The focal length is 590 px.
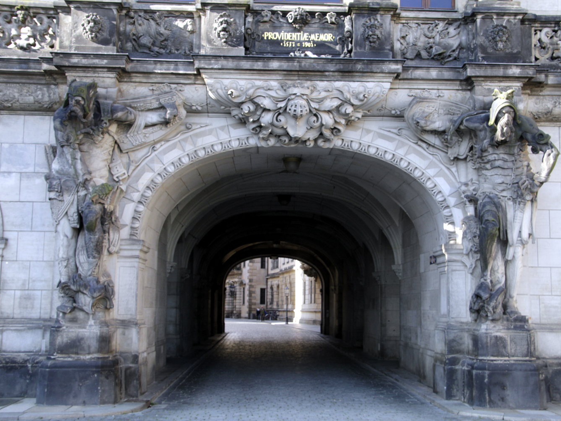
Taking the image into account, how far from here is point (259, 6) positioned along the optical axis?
32.3ft

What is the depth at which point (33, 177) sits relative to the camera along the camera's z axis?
380 inches

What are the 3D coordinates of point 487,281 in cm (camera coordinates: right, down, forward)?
(315, 107, 884)

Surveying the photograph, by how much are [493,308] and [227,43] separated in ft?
19.2

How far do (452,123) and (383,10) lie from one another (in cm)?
219

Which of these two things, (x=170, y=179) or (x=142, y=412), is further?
(x=170, y=179)

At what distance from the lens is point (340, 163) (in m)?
10.9

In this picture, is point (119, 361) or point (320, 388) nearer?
point (119, 361)

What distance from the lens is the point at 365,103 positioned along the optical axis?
946 centimetres

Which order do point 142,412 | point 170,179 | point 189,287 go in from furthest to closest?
point 189,287
point 170,179
point 142,412

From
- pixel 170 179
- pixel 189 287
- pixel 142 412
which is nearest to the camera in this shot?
pixel 142 412

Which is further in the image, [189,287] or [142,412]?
[189,287]

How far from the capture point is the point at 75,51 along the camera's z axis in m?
9.15

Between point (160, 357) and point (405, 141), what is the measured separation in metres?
6.75

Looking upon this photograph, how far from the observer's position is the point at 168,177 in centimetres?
956

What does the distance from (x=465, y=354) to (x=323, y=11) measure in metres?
5.98

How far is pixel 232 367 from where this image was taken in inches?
533

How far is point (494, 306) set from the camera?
874 cm

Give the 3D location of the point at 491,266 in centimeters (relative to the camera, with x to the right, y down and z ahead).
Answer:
(322, 86, 888)

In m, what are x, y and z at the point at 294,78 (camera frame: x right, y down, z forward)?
(0.23, -2.13, 9.44)

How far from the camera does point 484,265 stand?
29.0ft

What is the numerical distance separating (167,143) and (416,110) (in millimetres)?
4087

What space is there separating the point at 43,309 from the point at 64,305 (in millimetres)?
991
